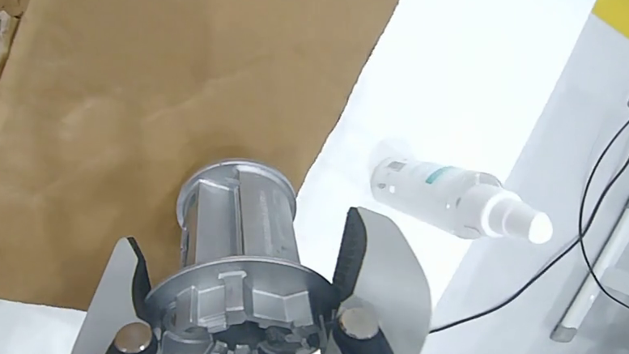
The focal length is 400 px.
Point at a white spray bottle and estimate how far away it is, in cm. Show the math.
Pixel: (445, 195)
Endpoints: (455, 235), (468, 170)
Size in the image = sqrt((468 - 455)**2 + (235 - 170)**2) = 66 px
Actual size ~ 3.9 cm
Depth = focal length * actual size / size in the image = 400 * 3.9 / 66 = 23.6 cm
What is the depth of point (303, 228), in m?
0.317
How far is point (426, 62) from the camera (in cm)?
29.6
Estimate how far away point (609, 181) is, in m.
1.092
